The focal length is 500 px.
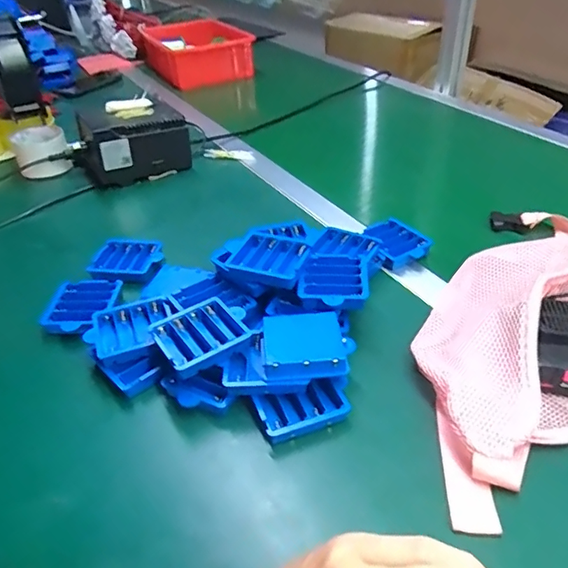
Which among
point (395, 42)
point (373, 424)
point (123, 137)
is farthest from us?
point (395, 42)

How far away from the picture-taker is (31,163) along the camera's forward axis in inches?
29.31

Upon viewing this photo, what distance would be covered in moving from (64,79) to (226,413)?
39.57 inches

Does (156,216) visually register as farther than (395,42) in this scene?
No

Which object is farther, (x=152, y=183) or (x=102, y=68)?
(x=102, y=68)

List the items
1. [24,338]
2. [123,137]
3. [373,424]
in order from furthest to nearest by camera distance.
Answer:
[123,137] → [24,338] → [373,424]

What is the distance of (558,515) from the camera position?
1.115 ft

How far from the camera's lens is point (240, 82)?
3.701ft

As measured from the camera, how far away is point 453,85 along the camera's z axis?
95.2 cm

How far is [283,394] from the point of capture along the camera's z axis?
0.408m

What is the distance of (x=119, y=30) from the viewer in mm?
1199

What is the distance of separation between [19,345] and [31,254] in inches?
7.13

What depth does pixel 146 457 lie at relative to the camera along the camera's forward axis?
39.5cm

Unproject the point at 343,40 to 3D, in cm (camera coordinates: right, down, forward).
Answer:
(20.2, -82.9, 172.3)

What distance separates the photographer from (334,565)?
0.702 feet

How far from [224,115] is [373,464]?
982 mm

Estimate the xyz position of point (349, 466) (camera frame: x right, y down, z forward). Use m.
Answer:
(0.049, 0.137, 0.379)

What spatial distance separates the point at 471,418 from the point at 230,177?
498mm

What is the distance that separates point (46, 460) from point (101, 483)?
0.057 metres

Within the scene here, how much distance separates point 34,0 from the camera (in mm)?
1422

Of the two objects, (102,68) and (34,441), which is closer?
(34,441)

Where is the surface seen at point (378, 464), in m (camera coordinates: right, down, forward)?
(0.070, 0.135, 0.378)

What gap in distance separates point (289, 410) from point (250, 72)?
89.4cm
